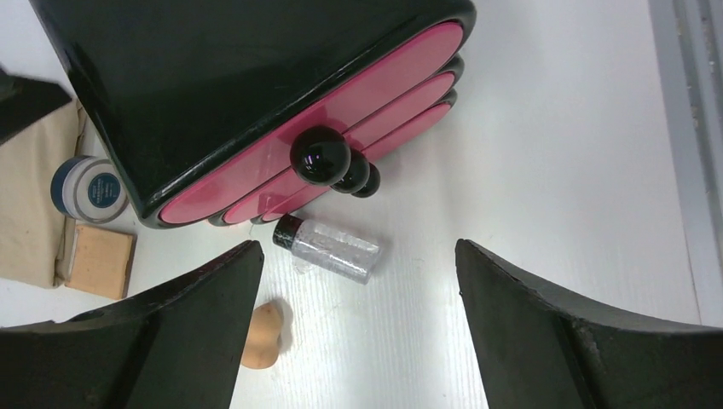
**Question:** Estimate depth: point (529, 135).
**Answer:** 31 cm

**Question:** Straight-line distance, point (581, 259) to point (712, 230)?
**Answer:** 10 cm

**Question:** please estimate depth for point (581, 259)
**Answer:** 30 cm

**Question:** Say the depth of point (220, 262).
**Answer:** 12 cm

